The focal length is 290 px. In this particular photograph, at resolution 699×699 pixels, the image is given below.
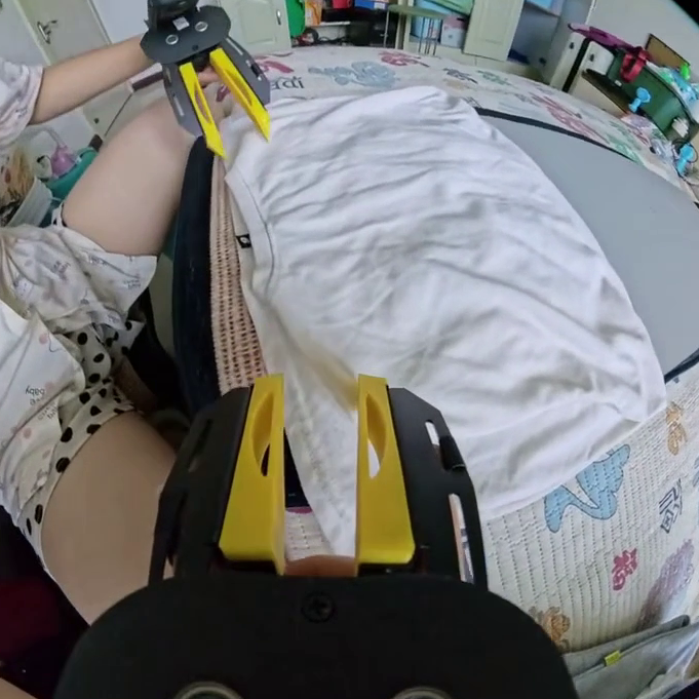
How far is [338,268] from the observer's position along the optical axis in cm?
28.8

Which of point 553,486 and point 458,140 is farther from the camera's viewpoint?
point 458,140

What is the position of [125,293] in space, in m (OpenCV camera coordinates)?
(-0.376, -0.107, 0.398)

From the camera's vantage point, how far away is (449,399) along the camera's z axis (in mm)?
246

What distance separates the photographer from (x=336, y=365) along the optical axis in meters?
0.25

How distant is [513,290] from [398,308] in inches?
5.31

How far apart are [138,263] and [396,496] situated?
21.34 inches

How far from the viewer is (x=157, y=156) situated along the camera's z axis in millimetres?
370

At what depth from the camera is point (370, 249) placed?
297 millimetres

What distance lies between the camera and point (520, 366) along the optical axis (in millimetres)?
259

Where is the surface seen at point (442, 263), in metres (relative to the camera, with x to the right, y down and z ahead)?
(0.099, -0.092, 0.295)

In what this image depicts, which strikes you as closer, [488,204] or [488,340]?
[488,340]

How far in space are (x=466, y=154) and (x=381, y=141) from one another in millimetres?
130

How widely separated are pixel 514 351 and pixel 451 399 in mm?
88

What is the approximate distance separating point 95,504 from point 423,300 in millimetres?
379

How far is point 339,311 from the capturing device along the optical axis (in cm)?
27.2

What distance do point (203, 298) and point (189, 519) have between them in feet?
0.93

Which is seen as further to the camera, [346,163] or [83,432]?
[346,163]

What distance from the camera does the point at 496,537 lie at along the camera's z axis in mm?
214

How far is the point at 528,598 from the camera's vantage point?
0.19m

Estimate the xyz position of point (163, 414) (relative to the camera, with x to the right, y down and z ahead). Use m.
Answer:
(-0.352, 0.116, 0.468)
